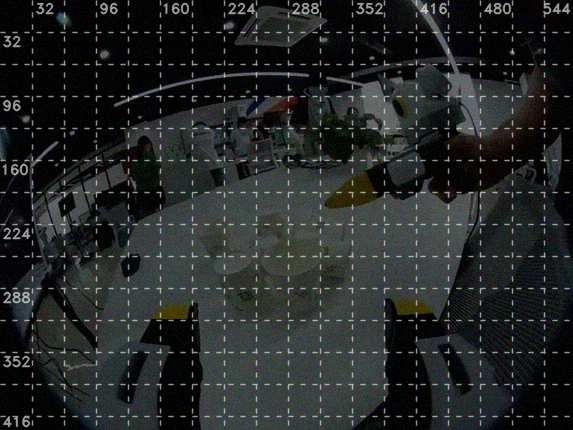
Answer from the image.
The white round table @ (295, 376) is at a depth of 14 cm.
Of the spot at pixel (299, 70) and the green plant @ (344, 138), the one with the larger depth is the spot at pixel (299, 70).
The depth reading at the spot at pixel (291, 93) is 588 cm.
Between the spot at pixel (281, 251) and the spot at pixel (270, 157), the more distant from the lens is the spot at pixel (270, 157).
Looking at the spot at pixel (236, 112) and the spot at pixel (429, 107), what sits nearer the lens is the spot at pixel (429, 107).
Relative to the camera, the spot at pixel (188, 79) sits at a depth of 248 cm.
